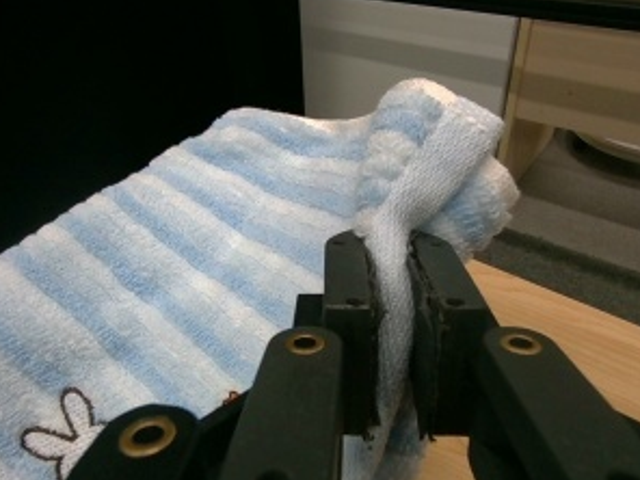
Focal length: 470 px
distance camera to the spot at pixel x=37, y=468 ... 105 millimetres
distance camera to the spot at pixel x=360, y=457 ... 89 millimetres
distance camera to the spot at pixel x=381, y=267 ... 97 millimetres
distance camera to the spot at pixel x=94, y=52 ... 1354 millimetres
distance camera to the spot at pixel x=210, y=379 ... 120 millimetres
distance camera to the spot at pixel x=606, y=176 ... 1591 millimetres
